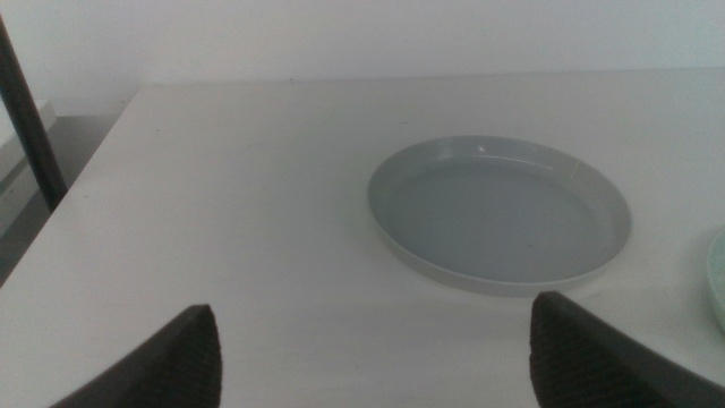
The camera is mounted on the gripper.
what is distance of the spot at (80, 201) to the camera
Use cm. Format: JSON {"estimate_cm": 40.5}
How far is the spot at (425, 326) from me, looking through this camera? Use cm. Format: JSON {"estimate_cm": 29.4}
Determine whether the spot at (539, 275) is positioned farther from the camera than the spot at (511, 130). Format: JSON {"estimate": false}
